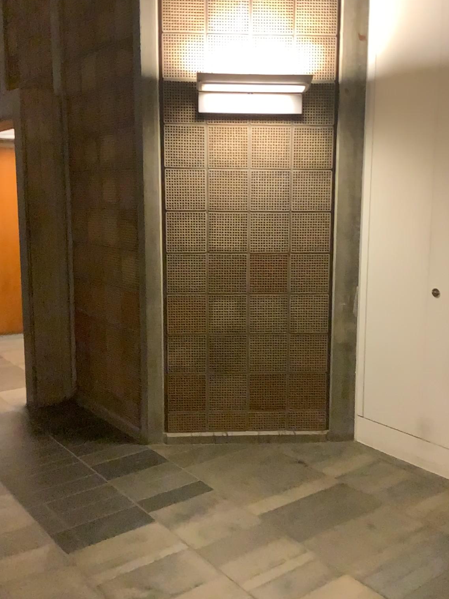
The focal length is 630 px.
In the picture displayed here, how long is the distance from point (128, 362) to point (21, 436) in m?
0.81

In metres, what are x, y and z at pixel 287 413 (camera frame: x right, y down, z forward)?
(0.40, 0.72, 4.00)

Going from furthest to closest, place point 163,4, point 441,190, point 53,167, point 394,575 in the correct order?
point 53,167
point 163,4
point 441,190
point 394,575

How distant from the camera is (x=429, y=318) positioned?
11.3 ft

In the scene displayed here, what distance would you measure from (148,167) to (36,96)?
134 centimetres

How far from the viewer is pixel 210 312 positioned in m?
3.88

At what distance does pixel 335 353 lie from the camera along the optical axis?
3913 millimetres

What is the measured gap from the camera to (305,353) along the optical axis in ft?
12.9

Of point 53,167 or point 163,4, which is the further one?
point 53,167

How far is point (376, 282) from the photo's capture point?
375cm

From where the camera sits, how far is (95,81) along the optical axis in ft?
13.8

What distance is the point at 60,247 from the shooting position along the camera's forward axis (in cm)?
465

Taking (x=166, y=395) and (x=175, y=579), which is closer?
(x=175, y=579)

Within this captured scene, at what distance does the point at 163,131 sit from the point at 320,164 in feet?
3.12

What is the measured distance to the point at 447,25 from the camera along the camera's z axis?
317cm

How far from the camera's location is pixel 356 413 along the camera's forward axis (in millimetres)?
3954

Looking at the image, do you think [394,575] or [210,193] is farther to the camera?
[210,193]

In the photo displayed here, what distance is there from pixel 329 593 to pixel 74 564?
3.44ft

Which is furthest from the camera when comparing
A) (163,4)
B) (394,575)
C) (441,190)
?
(163,4)

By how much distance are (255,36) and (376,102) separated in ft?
2.62

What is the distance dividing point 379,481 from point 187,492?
1.04 m

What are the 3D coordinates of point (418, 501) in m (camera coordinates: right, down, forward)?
(0.97, 1.02, 3.16)

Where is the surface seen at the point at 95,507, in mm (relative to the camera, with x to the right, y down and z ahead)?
(-631, 1020, 3132)
